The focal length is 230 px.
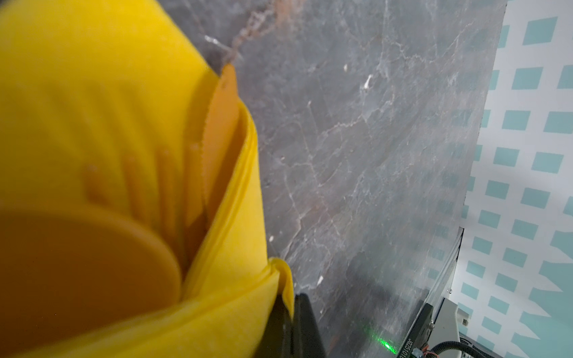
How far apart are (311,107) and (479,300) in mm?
654

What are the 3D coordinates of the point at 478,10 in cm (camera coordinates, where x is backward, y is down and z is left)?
(-21.8, -15.4, -18.8)

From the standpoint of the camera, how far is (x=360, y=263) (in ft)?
0.481

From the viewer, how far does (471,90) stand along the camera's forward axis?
0.877 ft

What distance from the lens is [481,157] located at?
0.418m

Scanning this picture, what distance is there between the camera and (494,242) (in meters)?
0.444

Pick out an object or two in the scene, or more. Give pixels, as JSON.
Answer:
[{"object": "spoon", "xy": [67, 281]}, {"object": "knife", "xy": [224, 123]}, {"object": "fork", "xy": [163, 179]}]

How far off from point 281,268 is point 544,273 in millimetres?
579

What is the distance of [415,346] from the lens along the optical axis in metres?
0.300

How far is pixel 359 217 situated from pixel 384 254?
6.4 cm

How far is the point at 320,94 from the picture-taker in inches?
3.47

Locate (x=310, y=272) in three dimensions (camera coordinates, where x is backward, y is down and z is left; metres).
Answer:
(-0.109, 0.042, -0.012)

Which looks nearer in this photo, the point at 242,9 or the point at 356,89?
the point at 242,9

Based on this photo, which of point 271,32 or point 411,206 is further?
point 411,206

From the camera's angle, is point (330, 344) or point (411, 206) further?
point (411, 206)

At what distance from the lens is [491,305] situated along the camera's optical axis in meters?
0.484

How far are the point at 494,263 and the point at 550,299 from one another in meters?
0.090

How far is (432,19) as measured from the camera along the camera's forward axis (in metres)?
0.145
